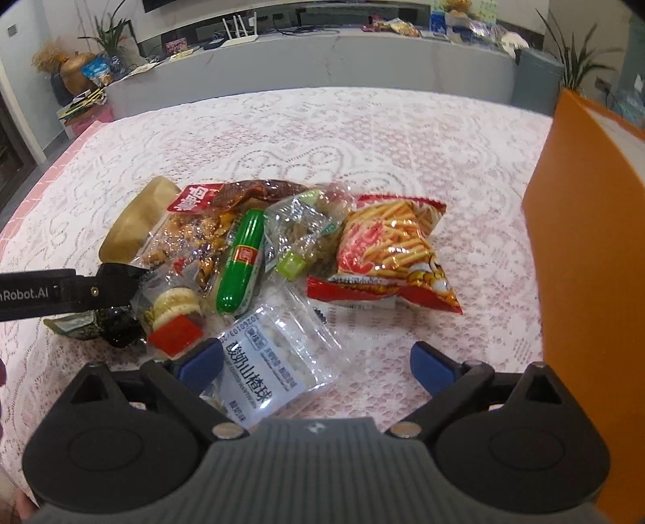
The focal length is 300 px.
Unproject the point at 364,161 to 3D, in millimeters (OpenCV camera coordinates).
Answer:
(44, -101, 262)

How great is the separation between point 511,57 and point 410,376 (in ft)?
5.583

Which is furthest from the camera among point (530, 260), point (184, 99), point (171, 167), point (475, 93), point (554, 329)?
point (184, 99)

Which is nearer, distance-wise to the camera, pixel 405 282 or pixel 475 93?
pixel 405 282

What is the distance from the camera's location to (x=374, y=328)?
0.550ft

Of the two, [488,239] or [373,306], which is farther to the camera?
[488,239]

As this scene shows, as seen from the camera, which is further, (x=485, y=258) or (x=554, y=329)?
(x=485, y=258)

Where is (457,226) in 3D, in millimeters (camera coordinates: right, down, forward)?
(105, -34, 207)

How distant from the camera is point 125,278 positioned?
172 mm

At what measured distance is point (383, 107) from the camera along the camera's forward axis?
0.334 m

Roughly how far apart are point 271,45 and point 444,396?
1.649 m

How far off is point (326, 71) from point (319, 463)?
1.637 metres

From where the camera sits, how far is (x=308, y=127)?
12.31 inches

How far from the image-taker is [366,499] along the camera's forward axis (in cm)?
3.7

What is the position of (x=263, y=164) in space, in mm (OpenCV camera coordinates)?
(-51, -103, 274)

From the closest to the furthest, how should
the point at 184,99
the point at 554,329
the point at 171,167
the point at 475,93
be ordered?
the point at 554,329
the point at 171,167
the point at 475,93
the point at 184,99

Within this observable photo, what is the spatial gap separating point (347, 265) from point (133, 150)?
0.376m

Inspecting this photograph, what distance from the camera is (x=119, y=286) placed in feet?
0.541

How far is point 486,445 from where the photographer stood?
0.045m

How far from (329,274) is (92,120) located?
2.157 meters

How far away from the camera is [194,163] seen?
0.292 m

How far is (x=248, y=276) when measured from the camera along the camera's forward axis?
17.7 cm

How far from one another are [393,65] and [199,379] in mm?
1602
